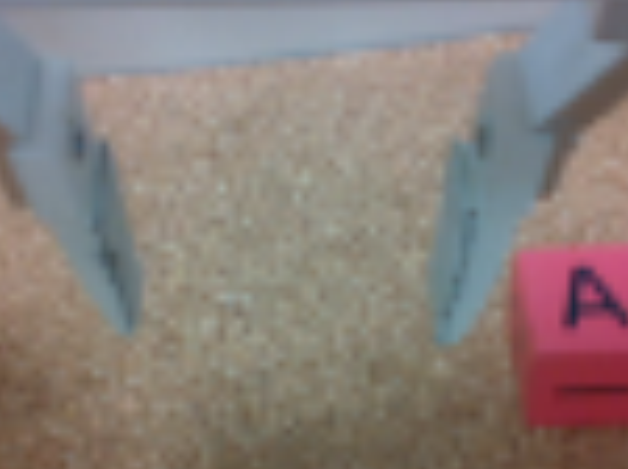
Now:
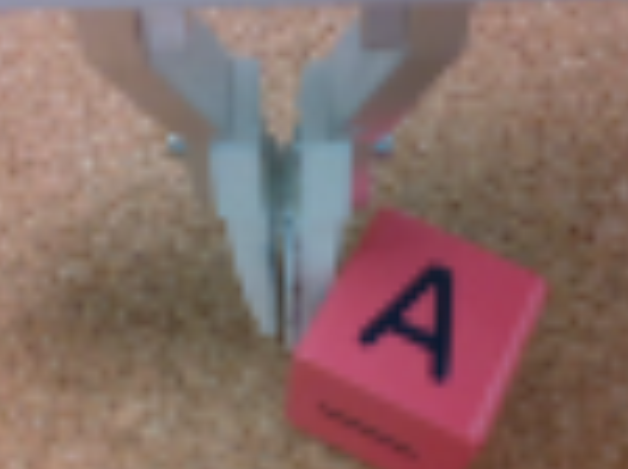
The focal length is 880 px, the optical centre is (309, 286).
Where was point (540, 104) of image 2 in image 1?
out of view
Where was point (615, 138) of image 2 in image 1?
out of view
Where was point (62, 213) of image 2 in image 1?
[546, 228]
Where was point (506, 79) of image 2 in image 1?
out of view
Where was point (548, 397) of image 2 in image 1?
out of view
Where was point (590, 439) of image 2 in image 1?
out of view
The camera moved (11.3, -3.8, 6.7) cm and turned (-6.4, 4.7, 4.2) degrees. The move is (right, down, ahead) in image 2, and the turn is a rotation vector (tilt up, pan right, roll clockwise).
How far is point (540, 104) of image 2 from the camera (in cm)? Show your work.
Match in image 1: out of view, so can't triangulate
Depth by eye ≈ 22.9 cm
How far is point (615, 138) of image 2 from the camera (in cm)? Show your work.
Match in image 1: out of view, so can't triangulate
Depth by eye ≈ 22.1 cm
